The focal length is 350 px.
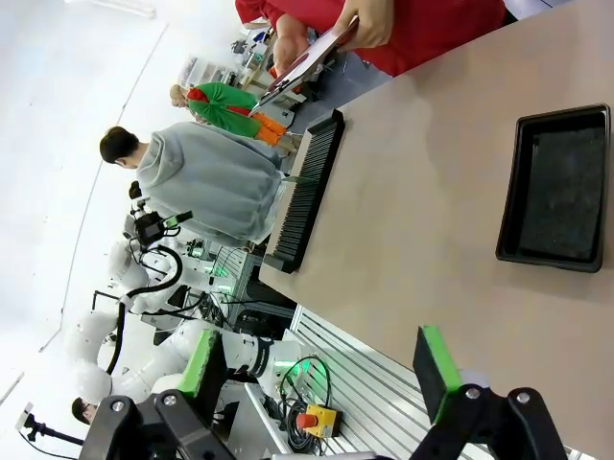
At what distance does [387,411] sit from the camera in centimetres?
67.1

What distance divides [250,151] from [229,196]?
0.721 ft

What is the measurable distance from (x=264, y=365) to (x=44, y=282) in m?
5.020

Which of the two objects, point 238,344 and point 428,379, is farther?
point 238,344

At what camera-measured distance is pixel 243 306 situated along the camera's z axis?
2.056 metres

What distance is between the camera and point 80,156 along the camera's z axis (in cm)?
419.8

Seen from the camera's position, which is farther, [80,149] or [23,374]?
[80,149]

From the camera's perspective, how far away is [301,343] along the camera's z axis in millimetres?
1088

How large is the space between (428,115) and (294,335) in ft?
2.729

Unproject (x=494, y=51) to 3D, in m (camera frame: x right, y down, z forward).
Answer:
(0.324, -0.324, 0.477)

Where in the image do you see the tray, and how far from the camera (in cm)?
(559, 188), 31.8 cm

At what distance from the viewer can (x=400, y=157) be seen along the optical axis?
0.659m

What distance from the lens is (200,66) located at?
483.8 centimetres

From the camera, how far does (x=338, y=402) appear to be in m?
0.827

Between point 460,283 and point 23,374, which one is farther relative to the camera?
point 23,374

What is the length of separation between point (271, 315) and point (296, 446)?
169.6 centimetres

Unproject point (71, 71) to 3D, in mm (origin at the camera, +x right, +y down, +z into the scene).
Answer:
(-3513, -2466, 3826)

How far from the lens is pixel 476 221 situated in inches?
17.46
